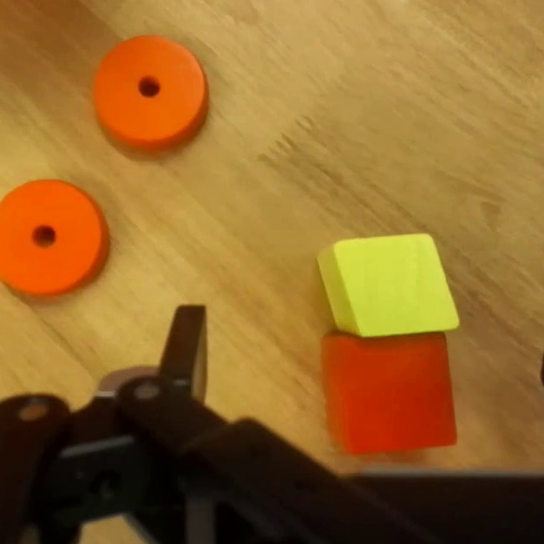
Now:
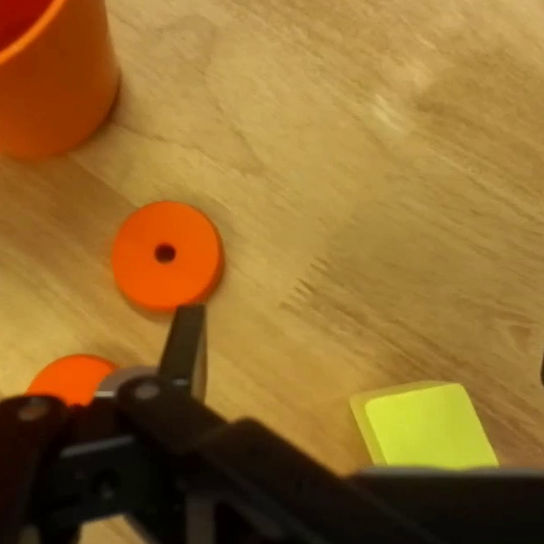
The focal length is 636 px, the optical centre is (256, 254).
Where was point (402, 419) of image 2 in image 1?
[370, 265]
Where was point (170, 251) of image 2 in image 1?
[154, 87]
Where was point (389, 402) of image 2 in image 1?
[359, 245]
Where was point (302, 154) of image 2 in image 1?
[298, 8]
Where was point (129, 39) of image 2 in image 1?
out of view
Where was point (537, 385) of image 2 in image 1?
[499, 261]
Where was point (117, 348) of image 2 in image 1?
[90, 180]
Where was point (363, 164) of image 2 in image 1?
[358, 26]
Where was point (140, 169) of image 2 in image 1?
[131, 3]
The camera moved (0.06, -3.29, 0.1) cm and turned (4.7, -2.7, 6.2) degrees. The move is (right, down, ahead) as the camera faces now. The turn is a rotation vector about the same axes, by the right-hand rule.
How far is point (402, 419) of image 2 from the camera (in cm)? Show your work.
Same point in image 1: (370, 265)
Lens distortion: small
Corrected for the turn = (370, 265) rotated by (-4.7, 2.7, -6.2) degrees = (405, 303)
Shift in y = 303 − 419 = -116 px
Pixels from centre = 303 − 254 = 49 px
Depth = (focal length × move down − pixels from centre × move ahead) ÷ shift = (636 × (-3.29) − 49 × 0.1) ÷ (-116) = (-2092.44 − 4.9) ÷ (-116) = -2097.34 ÷ (-116) = 18.1 cm
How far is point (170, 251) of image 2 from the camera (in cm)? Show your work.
Same point in image 1: (154, 87)
Lens distortion: small
Corrected for the turn = (154, 87) rotated by (-4.7, 2.7, -6.2) degrees = (172, 153)
Shift in y = 153 − 251 = -98 px
Pixels from centre = 153 − 254 = -101 px
Depth = (focal length × move down − pixels from centre × move ahead) ÷ shift = (636 × (-3.29) − (-101) × 0.1) ÷ (-98) = (-2092.44 − (-10.1)) ÷ (-98) = -2082.34 ÷ (-98) = 21.2 cm
